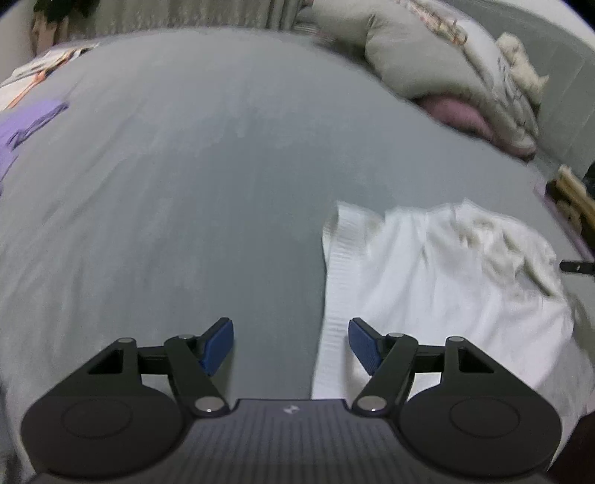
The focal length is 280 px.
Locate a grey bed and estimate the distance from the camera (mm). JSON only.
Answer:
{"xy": [222, 167], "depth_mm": 265}

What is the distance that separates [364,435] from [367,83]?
0.78 metres

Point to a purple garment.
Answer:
(22,137)

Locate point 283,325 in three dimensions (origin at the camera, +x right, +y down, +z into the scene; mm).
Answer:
(-5, 46, 179)

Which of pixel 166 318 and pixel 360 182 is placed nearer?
pixel 166 318

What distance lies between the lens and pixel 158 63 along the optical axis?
18.97 inches

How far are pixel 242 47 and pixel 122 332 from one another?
0.86m

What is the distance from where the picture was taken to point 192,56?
0.53 metres

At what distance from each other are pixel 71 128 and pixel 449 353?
0.48 meters

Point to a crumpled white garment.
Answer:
(439, 282)

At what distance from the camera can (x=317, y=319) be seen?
7.34 inches

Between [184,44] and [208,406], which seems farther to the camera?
[184,44]

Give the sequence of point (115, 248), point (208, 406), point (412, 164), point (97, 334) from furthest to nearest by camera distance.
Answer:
point (412, 164) > point (115, 248) > point (97, 334) > point (208, 406)

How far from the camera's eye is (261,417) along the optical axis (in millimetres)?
55

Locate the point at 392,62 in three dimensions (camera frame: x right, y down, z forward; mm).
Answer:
(282, -542, 592)

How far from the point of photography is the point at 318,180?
0.922ft

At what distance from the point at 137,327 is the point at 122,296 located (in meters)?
0.03

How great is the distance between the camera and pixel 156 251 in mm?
193

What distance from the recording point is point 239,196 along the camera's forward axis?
0.798 ft

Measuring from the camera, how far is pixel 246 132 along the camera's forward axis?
0.32 meters
